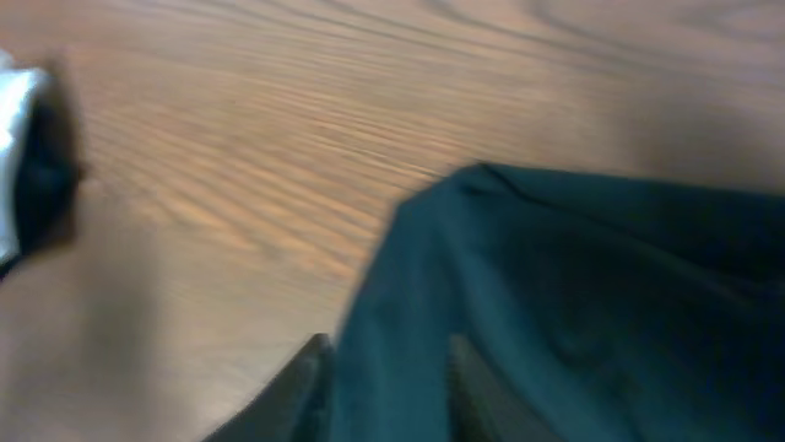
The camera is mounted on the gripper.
How far is the dark fabric at (604, 278) in front of your fingers, counting only the gripper's forward direction? Reply in plain English. -> To be level with the dark fabric at (604, 278), the gripper must still advance 12.3cm.
lateral offset of the dark fabric at (604, 278) from the gripper fingers? Reply in plain English. -> Relative to the jaws, the side-to-side position of the dark fabric at (604, 278) is 12.3cm right.
